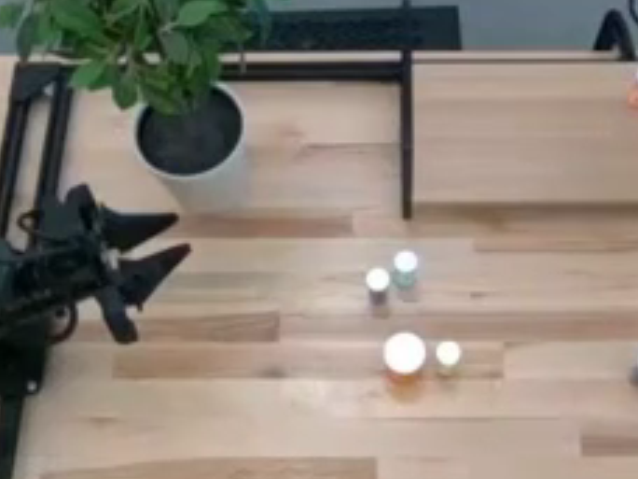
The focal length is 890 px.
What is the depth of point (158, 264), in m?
0.884
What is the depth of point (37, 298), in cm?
85.9
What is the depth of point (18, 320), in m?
0.865
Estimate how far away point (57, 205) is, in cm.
84.4
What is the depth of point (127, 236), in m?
0.928
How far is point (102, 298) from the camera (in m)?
0.834
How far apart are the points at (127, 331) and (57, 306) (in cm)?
8.6
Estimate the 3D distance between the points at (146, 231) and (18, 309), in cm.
14.7
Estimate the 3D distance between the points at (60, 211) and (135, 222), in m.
0.093
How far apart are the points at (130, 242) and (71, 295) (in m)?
0.089
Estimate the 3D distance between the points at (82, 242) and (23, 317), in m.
0.104
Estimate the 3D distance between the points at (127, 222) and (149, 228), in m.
0.024
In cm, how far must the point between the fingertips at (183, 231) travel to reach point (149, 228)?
3.8
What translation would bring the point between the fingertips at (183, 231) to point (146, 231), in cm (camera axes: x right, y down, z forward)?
-4.0, 0.0, 1.1
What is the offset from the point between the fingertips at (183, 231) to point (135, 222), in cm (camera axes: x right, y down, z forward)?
-4.8, -0.9, -0.3
